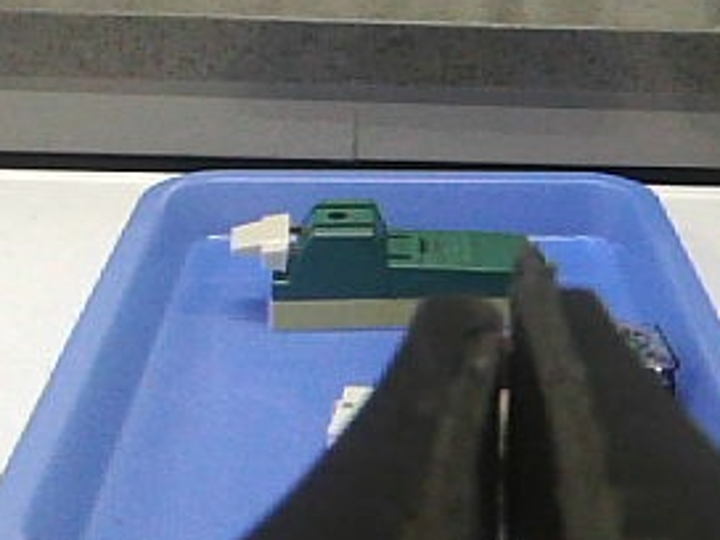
(1) Of the two, pixel (467, 86) and pixel (221, 427), which is closest to the camera?
Solution: pixel (221, 427)
(2) What's the depth to pixel (356, 443) (inches)? Digits only.
Solution: 3.5
(3) Which is nearest the camera out of pixel (427, 525) and pixel (467, 271)?
Solution: pixel (427, 525)
(4) I want to know how far pixel (117, 258) is from the camera. (Unit: inches) Digits only.
Solution: 23.4
